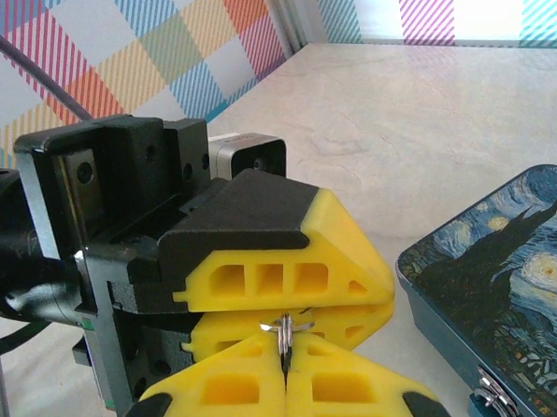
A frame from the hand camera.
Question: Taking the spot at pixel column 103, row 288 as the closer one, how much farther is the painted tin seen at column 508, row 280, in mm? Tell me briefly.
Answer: Looks like 99 mm.

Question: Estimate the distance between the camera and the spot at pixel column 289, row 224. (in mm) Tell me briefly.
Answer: Around 100 mm.

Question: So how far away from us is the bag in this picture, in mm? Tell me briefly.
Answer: The camera can't see the bag from here.

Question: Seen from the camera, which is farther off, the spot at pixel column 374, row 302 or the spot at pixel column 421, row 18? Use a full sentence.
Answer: The more distant is the spot at pixel column 421, row 18.

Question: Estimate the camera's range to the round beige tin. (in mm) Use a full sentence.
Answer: This image doesn't seem to have a round beige tin in it.

